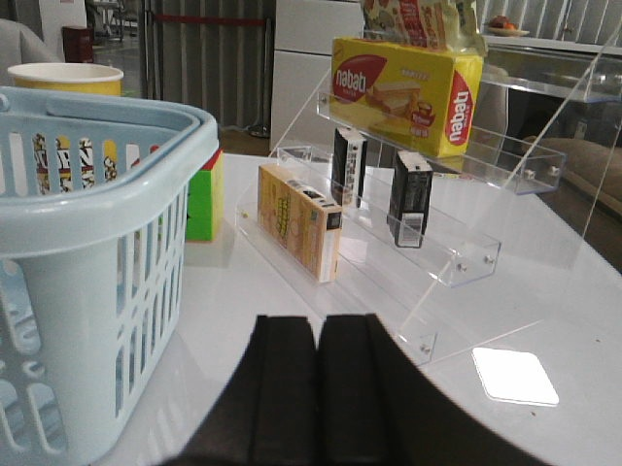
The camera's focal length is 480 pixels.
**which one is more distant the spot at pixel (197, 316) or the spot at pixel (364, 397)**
spot at pixel (197, 316)

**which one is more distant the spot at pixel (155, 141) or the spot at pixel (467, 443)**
spot at pixel (155, 141)

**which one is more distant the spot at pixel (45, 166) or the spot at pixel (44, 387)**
spot at pixel (45, 166)

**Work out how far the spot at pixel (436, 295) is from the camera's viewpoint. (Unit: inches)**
20.2

